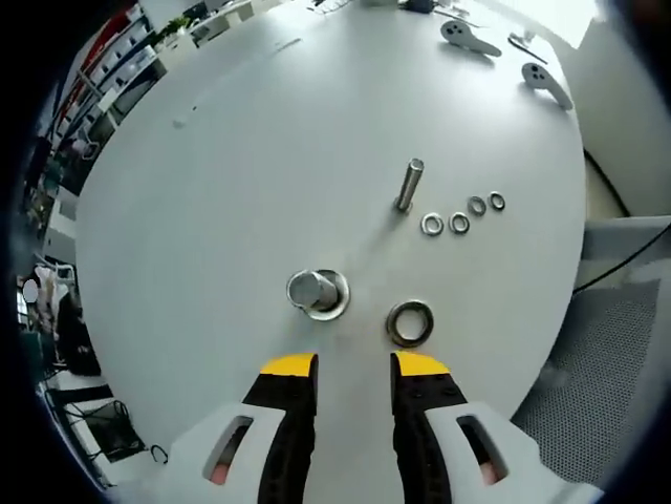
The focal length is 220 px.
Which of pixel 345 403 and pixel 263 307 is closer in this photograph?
pixel 345 403

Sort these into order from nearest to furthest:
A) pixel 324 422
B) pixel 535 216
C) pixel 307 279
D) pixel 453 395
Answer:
1. pixel 453 395
2. pixel 307 279
3. pixel 324 422
4. pixel 535 216

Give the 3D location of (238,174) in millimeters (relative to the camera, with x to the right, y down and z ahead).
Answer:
(-116, -85, 198)

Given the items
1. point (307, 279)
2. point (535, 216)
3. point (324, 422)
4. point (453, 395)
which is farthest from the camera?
point (535, 216)

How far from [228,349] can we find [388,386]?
138mm

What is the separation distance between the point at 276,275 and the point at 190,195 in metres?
0.153

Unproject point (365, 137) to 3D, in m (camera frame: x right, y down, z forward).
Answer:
(0.014, -0.118, 0.197)

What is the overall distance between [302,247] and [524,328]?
0.210 meters

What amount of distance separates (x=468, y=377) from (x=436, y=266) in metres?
0.098

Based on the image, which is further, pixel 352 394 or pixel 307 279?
pixel 352 394

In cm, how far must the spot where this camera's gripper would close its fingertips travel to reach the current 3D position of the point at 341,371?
4.6

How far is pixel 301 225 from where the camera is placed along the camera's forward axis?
0.180m

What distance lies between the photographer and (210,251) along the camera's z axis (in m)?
0.181

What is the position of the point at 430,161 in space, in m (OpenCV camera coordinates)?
(0.075, -0.090, 0.187)

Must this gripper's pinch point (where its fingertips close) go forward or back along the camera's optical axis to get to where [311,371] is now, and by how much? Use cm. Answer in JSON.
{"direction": "back", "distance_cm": 3.9}

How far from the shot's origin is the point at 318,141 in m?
0.200

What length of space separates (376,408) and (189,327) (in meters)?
0.186

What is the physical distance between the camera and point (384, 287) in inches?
6.48

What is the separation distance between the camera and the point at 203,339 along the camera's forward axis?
16.3cm

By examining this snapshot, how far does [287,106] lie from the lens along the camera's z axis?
218mm

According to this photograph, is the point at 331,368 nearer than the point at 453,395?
No

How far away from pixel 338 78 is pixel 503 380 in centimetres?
38.9

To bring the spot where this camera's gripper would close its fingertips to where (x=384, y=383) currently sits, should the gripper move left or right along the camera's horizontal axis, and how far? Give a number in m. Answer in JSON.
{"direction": "right", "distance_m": 0.028}

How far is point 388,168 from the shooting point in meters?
0.187

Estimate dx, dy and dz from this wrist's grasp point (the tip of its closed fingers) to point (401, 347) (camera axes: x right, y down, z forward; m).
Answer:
(0.040, 0.017, 0.030)

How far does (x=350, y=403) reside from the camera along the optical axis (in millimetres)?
146

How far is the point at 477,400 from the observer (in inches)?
5.39
